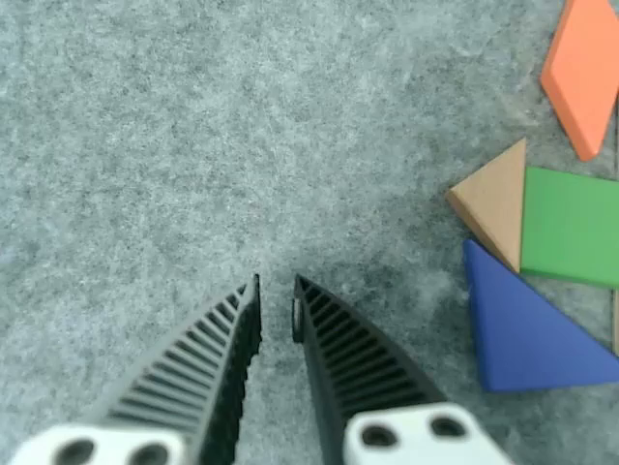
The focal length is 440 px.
Prompt: Tell me whether the point at (389, 352) is closer to the camera than the point at (424, 298).
Response: yep

Prompt: how far away is the point at (599, 73) from the camera in this shot
(Unit: inches)
Response: ~6.1 inches

Prompt: Which would the camera see as farther away: the point at (132, 386) or the point at (403, 101)?
Response: the point at (403, 101)

Prompt: What distance separates the point at (403, 101) from the point at (179, 45), in inches?
Response: ~3.6 inches

Prompt: depth of the point at (179, 45)
(Unit: inches)
Response: ~6.8 inches

Prompt: What's the camera's distance to the point at (391, 316), in inches?
Response: ~5.8 inches

